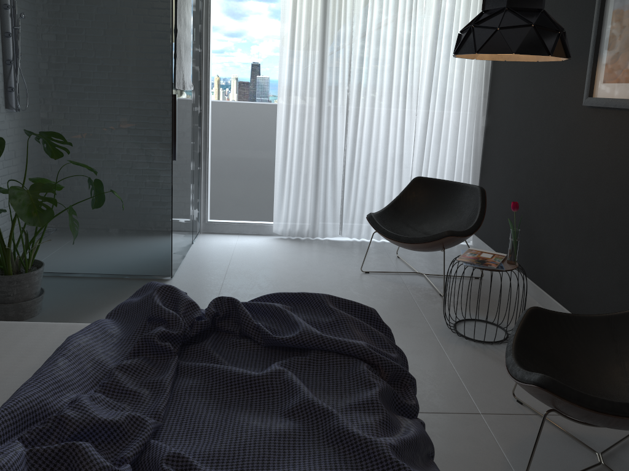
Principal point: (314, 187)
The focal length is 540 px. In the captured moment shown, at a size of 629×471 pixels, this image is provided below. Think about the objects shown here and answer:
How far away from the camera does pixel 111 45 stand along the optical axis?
11.4 feet

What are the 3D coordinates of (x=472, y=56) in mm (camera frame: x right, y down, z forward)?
(910, -755, 3134)

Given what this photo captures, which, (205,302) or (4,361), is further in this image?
(205,302)

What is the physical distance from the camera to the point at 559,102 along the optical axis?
3.51 metres

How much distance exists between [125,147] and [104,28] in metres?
0.76

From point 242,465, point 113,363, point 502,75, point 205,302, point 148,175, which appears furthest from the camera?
point 502,75

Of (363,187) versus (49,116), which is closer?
(49,116)

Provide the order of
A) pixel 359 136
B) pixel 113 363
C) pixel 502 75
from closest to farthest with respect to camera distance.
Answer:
pixel 113 363
pixel 502 75
pixel 359 136

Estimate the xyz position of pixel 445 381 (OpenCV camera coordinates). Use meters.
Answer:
(0.63, 0.94, 2.62)

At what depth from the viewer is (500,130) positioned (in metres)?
4.46

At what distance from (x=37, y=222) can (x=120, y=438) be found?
5.48 ft

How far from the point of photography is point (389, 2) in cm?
460

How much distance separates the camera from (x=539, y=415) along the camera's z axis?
7.76 feet

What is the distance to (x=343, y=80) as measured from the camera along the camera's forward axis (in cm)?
467

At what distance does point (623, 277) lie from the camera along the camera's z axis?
2782 mm

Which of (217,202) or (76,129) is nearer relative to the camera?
(76,129)

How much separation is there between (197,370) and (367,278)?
2.51 m

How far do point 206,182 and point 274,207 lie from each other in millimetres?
652

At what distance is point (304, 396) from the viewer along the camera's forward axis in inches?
55.3

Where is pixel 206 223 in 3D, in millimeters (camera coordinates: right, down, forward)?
(-987, 332, 4938)

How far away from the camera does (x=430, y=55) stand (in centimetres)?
469

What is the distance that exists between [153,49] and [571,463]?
3.13m

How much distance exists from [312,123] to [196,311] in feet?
10.3
